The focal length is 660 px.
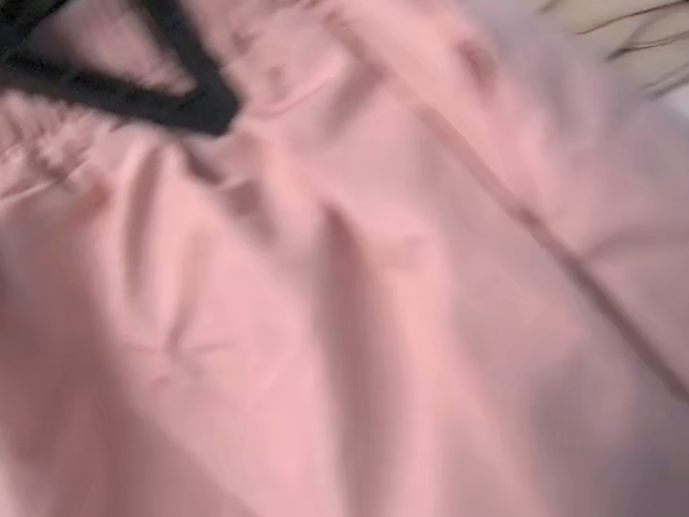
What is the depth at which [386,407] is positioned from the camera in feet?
0.667

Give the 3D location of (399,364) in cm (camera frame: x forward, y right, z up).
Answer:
(20.5, 1.8, -2.9)

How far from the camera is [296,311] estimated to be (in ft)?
0.666

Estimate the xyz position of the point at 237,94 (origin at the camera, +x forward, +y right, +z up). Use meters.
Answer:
(0.193, -0.030, 0.045)

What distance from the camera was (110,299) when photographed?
0.216m

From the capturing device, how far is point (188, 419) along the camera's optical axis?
0.220 meters

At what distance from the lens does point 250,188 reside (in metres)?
0.212

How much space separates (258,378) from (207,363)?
18mm

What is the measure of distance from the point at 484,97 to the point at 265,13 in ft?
0.241

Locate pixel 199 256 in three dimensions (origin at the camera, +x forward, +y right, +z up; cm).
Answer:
(21.2, -4.4, 0.1)

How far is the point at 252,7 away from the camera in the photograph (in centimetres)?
20.4

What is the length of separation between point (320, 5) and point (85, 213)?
9.6 centimetres

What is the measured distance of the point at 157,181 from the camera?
21.3 centimetres

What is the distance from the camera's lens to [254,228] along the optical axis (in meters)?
0.209

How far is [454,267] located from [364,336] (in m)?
0.034

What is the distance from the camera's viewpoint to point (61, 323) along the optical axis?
0.211 m
